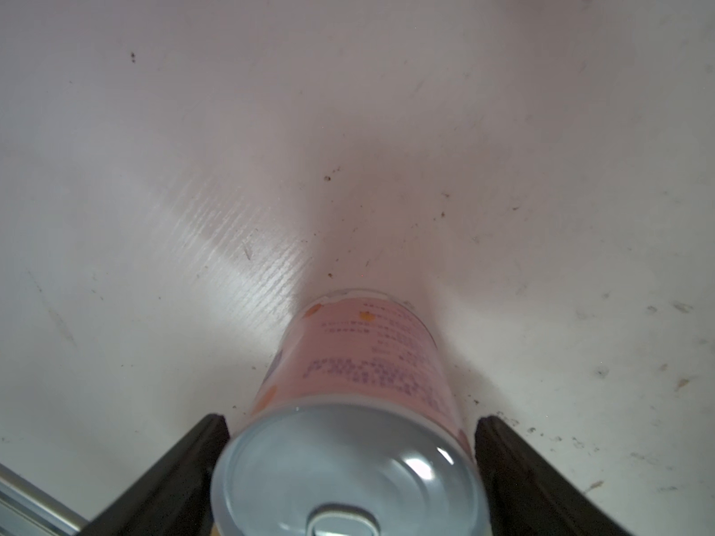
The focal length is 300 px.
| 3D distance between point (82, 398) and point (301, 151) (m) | 0.168 |
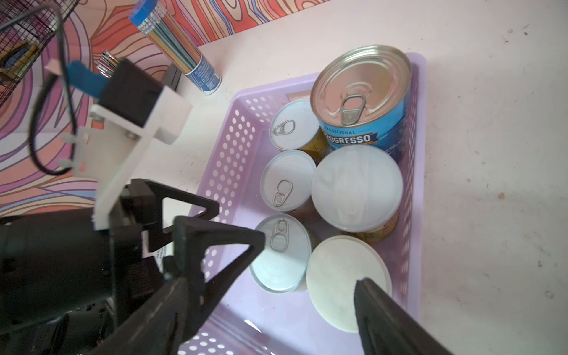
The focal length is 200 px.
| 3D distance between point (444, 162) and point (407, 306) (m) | 0.166 |
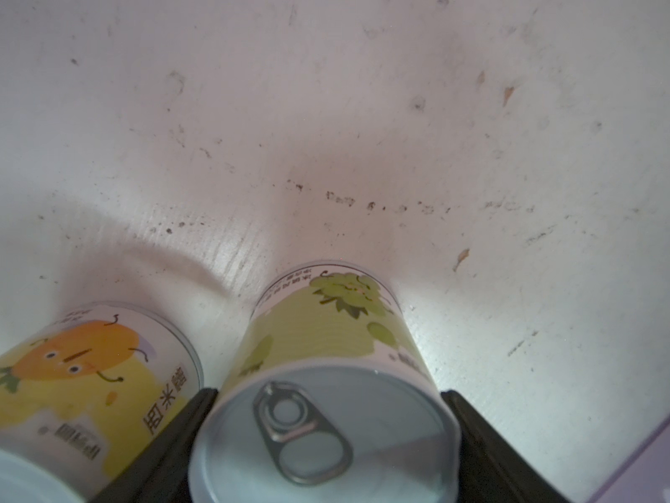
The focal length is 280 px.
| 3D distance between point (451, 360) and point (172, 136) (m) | 0.156 |
